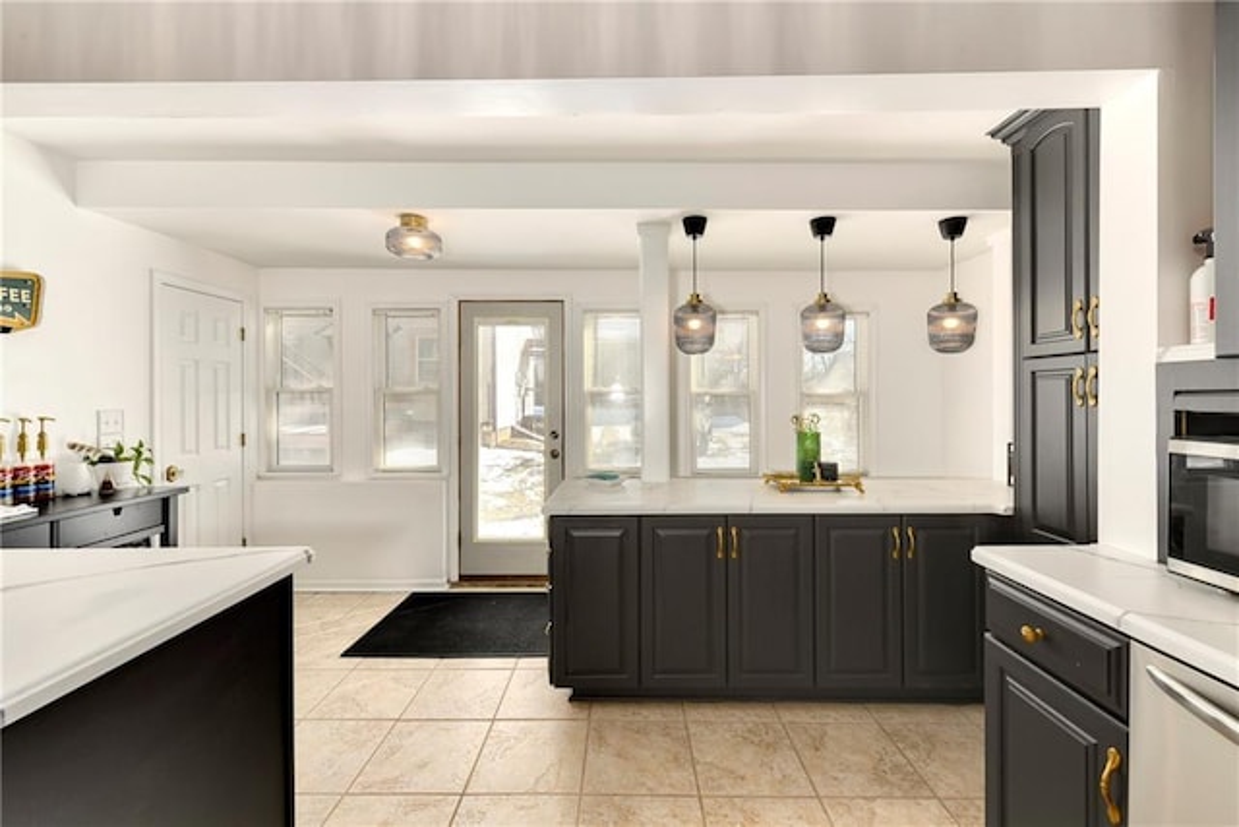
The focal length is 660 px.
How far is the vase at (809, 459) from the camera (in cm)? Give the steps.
Opposite edges: (808, 430), (808, 482)
Physical size: about 27.5 cm
Apparent size = 482 - 430 = 52 px
Distance = focal length * physical size / apparent size = 660 * 27.5 / 52 = 349.0 cm
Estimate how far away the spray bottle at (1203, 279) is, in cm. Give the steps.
Opposite edges: (1201, 230), (1201, 344)
Physical size: about 29.0 cm
Apparent size = 344 - 230 = 114 px
Distance = focal length * physical size / apparent size = 660 * 29.0 / 114 = 167.9 cm
